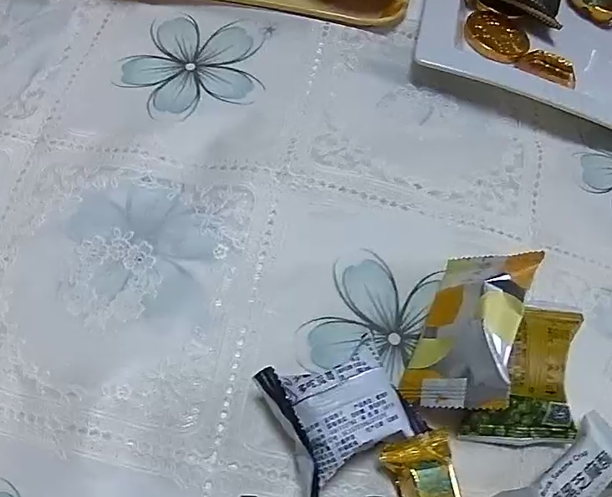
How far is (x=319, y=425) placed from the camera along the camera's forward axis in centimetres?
21.6

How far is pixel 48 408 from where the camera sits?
0.23m

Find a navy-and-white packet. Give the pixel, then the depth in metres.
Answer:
(344,420), 0.217 metres

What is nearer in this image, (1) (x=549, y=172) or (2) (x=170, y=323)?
(2) (x=170, y=323)

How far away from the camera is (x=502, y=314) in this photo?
23.7 centimetres

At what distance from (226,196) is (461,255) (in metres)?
0.11

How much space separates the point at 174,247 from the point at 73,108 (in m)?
0.10

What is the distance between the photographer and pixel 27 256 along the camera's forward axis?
0.860 feet

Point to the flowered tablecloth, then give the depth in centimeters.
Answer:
(104,257), 26.6 centimeters

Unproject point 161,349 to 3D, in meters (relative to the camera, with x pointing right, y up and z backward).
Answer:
(-0.059, -0.040, -0.248)

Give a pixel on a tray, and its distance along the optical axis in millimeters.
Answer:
(272,2), 347 millimeters

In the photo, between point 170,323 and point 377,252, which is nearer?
point 170,323

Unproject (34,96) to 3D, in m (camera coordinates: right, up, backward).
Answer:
(-0.143, 0.086, -0.306)

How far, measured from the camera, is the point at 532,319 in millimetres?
251

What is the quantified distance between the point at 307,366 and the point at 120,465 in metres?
0.09

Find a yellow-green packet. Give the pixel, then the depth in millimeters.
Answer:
(541, 378), 234 millimeters

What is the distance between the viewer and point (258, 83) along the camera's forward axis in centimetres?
32.2

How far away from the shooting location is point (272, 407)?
0.765 ft

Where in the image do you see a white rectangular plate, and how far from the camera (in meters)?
(599, 90), 0.356 meters

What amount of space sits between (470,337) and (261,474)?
0.10 meters

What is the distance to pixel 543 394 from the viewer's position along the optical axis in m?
0.23

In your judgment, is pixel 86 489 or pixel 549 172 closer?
pixel 86 489

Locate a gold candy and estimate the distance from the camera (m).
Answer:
(428, 491), 0.216 m
